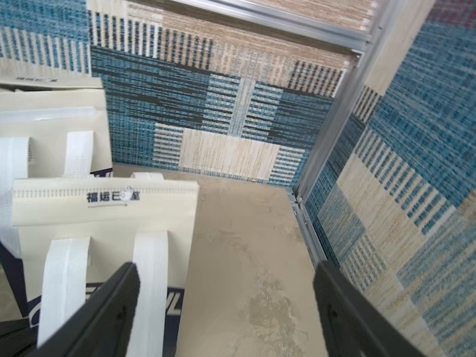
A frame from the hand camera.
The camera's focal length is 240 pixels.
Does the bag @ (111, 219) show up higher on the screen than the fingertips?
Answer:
Yes
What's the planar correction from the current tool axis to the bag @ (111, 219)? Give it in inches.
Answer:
Left 3.4 in; down 1.6 in
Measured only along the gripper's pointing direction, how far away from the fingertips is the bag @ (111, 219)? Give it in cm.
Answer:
About 7.3 cm
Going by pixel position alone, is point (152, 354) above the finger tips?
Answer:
No
